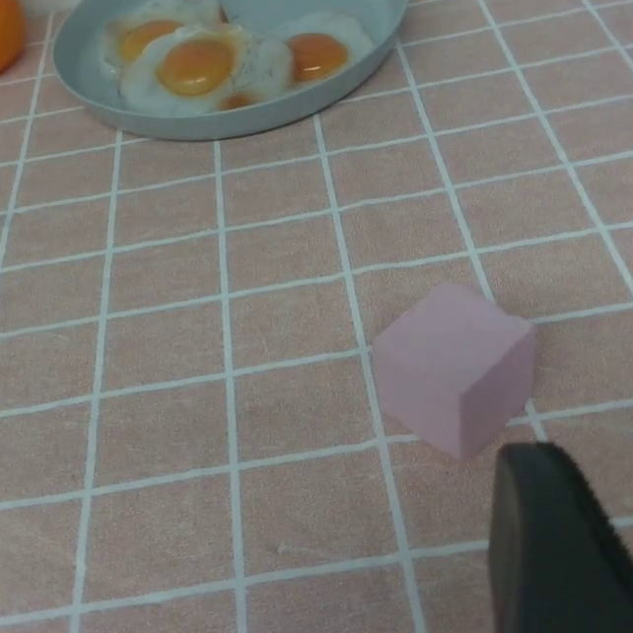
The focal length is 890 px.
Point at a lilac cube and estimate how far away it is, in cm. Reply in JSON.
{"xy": [452, 355], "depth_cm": 25.9}
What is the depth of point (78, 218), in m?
0.396
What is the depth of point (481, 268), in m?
0.334
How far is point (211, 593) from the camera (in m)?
0.258
